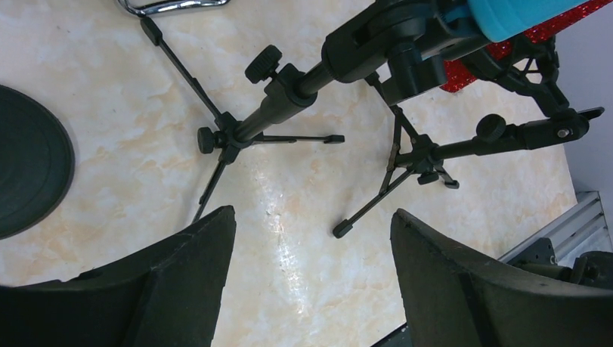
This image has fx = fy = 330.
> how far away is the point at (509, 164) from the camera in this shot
~0.507 m.
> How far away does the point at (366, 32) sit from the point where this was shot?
~0.111 m.
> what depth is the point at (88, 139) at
~0.254 m.
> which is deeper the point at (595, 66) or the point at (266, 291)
The point at (595, 66).
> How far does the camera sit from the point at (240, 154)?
~0.310 m.
